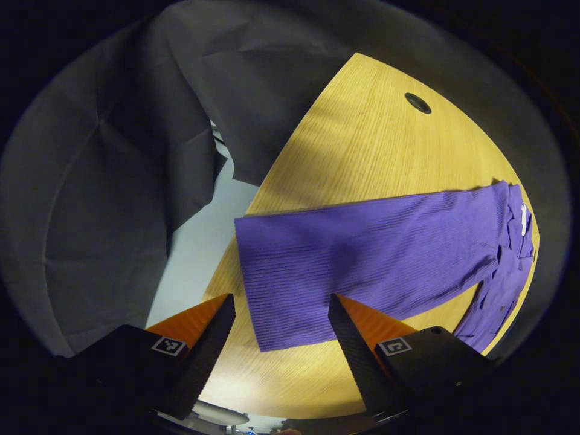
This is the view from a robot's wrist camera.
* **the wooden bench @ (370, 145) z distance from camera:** 20 cm
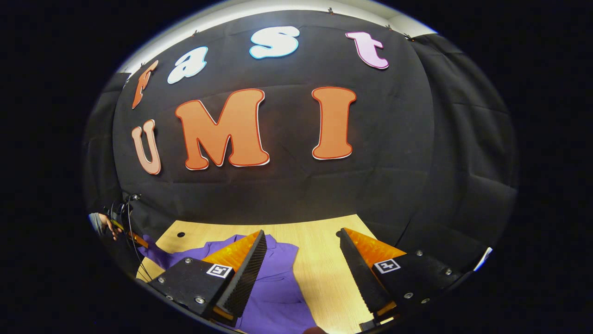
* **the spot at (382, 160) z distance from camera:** 57 cm
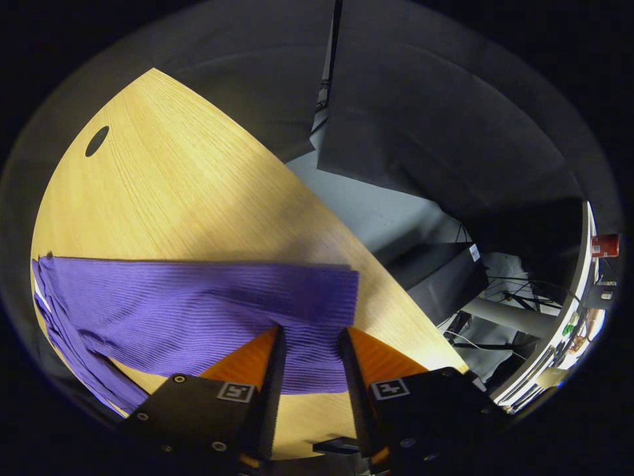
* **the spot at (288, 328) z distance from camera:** 12 cm
